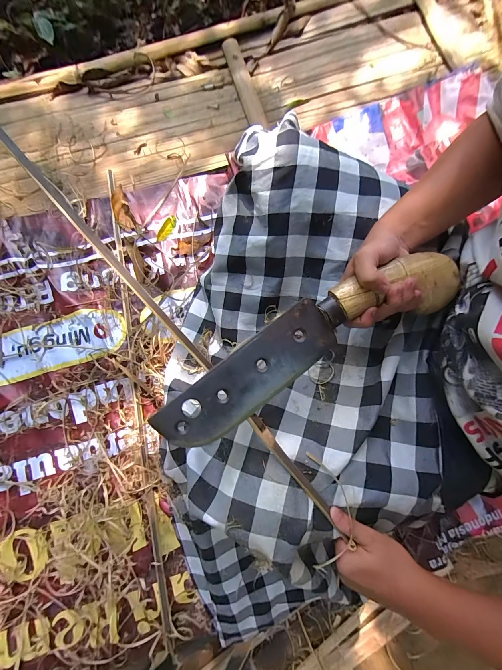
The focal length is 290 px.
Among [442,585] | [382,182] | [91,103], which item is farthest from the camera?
[91,103]

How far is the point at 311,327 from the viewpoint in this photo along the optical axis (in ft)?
1.04

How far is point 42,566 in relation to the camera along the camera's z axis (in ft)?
1.59

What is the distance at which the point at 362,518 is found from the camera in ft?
1.13

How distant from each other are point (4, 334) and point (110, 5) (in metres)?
1.67

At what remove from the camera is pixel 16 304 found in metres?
0.57

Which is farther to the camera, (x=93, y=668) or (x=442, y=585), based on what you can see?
(x=93, y=668)

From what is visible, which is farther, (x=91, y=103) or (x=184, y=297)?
(x=91, y=103)

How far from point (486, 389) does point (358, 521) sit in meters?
0.20

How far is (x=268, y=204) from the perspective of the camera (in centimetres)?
38.7

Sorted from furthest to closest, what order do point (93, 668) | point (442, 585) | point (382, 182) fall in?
point (93, 668) > point (382, 182) > point (442, 585)

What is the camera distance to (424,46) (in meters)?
0.66

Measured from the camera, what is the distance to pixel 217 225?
455mm

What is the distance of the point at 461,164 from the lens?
13.31 inches

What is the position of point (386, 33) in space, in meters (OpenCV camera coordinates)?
(0.320, -0.708, 0.675)

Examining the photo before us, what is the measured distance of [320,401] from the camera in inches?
15.04

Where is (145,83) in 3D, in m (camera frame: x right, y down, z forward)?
(-0.247, -0.590, 0.673)

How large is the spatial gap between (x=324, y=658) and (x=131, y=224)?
125.5 cm

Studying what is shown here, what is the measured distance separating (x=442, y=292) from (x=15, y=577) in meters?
0.78

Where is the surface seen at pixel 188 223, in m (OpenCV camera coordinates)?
(-0.130, -0.232, 0.597)

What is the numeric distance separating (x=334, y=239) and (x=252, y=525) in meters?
0.37

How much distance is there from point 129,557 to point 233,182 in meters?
0.62
